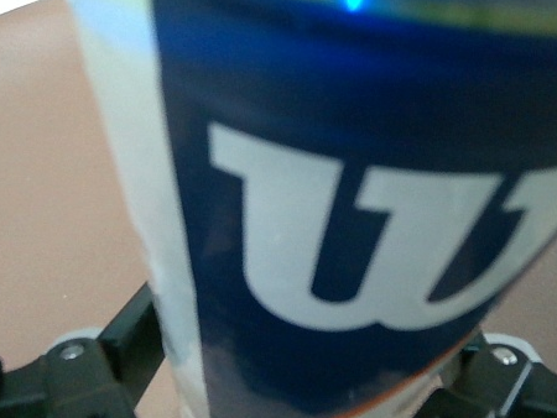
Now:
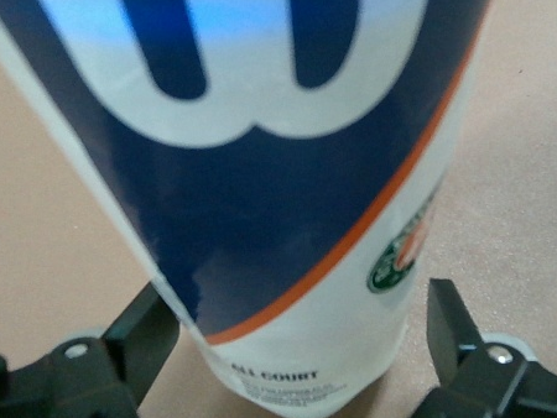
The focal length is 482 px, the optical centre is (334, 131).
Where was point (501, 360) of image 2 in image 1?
on the gripper
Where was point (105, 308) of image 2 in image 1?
hidden
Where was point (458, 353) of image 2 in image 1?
on the gripper
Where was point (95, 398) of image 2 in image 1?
on the gripper
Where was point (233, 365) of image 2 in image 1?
out of view
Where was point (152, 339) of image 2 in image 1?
on the gripper
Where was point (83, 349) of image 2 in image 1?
on the gripper
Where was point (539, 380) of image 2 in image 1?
on the gripper
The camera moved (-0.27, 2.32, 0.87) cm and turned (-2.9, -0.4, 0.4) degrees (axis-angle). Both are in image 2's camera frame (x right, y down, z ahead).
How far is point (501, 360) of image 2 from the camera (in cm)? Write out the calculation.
In image 1: it moves with the camera, so can't triangulate
Depth ~ 10.6 cm
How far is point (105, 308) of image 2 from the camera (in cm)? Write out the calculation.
In image 1: hidden, so can't triangulate
Depth ~ 20.2 cm
